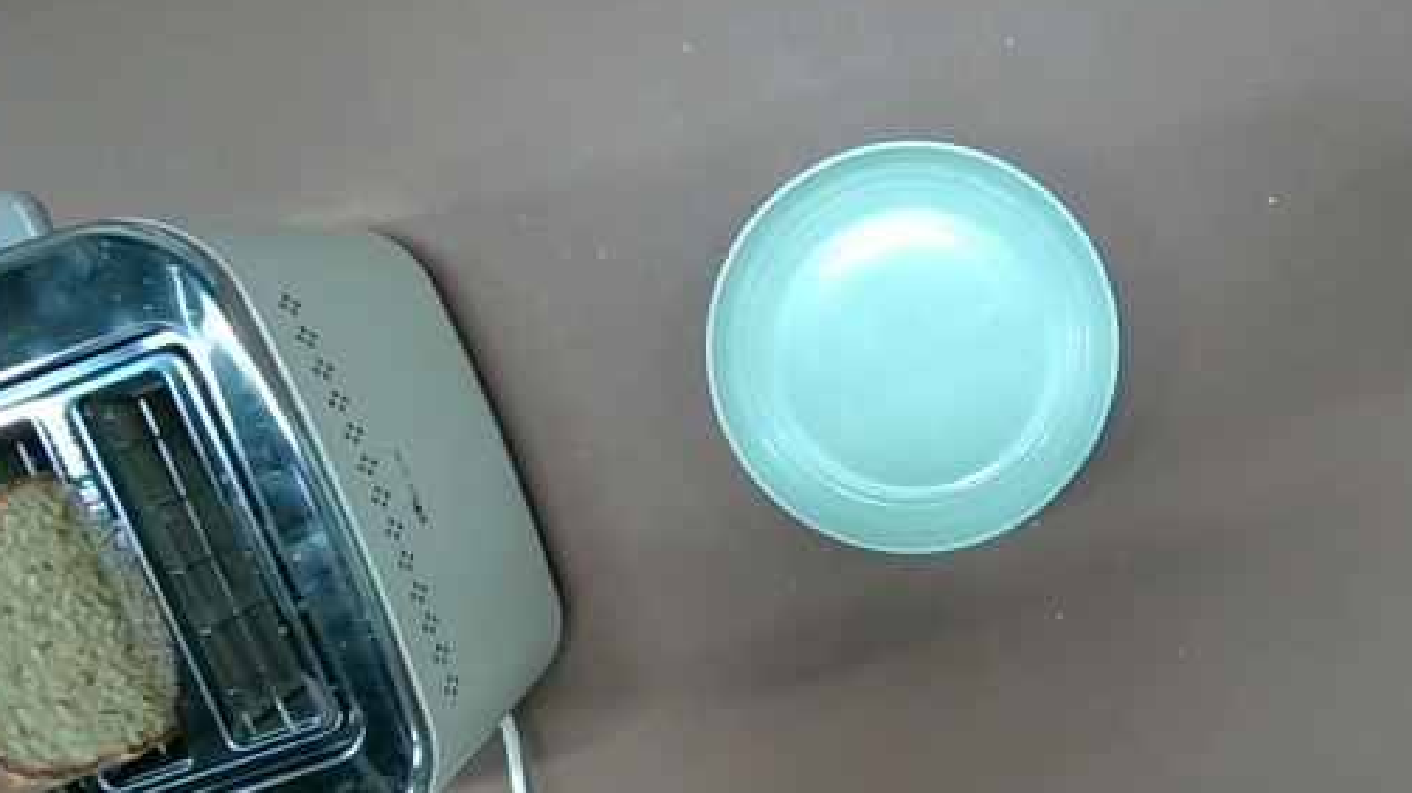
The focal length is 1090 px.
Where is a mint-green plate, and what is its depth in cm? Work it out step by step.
Position in the image: (918, 347)
Edge pixels: (704, 348), (1120, 348)
Size in the image = 1120 - 704 = 416 px
Actual size ~ 20.1 cm
Distance from the camera = focal length * actual size / size in the image = 1090 * 20.1 / 416 = 52.7 cm
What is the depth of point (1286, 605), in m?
0.565
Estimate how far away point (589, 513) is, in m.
0.568
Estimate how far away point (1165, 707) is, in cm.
57.6
